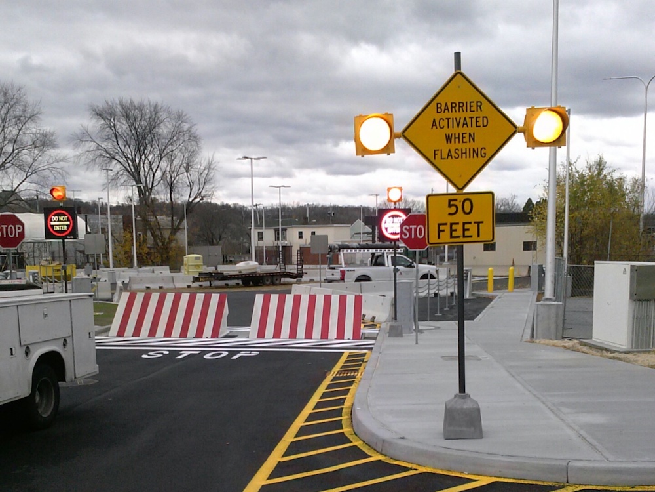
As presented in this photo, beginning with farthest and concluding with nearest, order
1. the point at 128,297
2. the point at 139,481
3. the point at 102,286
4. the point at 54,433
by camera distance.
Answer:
1. the point at 102,286
2. the point at 128,297
3. the point at 54,433
4. the point at 139,481

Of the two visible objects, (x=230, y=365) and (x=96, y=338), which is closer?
(x=230, y=365)

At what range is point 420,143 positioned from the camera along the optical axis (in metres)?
6.39

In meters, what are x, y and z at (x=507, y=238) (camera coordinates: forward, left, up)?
(58.31, -17.11, 0.72)

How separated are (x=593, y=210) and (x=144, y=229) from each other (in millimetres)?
51721

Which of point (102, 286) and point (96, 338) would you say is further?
point (102, 286)

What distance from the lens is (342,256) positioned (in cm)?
3447

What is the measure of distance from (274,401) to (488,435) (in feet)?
12.4

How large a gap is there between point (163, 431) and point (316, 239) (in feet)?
74.8

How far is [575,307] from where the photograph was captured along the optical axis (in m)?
25.4

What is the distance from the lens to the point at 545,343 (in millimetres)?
13453

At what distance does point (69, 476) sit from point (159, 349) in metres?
9.22

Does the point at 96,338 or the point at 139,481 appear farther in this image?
the point at 96,338

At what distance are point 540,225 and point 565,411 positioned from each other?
33.2 m

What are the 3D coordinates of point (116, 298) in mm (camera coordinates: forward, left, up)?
(29984, 10306, -2580)

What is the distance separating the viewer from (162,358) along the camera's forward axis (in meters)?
13.7

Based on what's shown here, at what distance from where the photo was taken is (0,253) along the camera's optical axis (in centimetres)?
4728

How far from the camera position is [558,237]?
36.4 m

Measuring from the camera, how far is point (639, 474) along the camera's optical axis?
17.2 ft

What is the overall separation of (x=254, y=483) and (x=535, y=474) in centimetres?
255

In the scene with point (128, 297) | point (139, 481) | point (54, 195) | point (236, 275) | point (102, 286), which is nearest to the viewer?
point (139, 481)

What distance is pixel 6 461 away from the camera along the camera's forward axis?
257 inches

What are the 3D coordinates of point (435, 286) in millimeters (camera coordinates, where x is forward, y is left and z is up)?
(29016, -5134, -1908)
